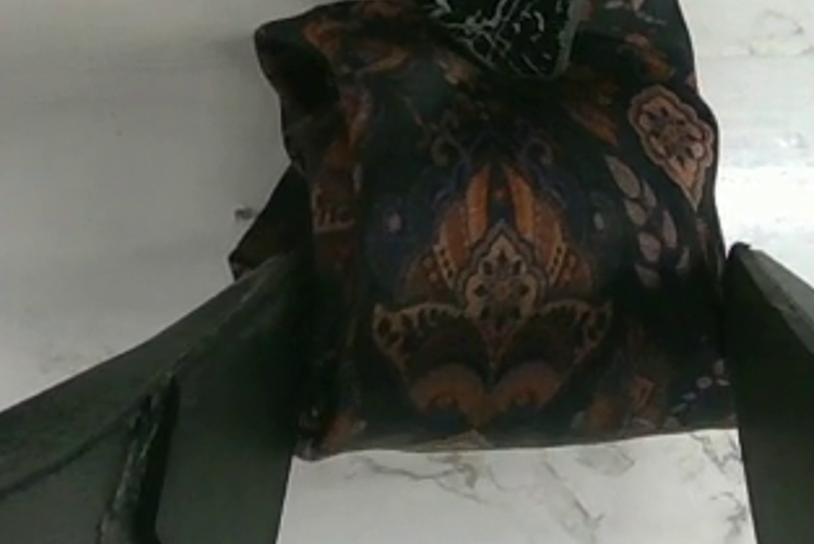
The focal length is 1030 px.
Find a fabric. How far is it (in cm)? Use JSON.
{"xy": [513, 238], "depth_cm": 13.8}
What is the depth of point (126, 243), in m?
0.186
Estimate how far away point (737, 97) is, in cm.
19.3
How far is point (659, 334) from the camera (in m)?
0.145
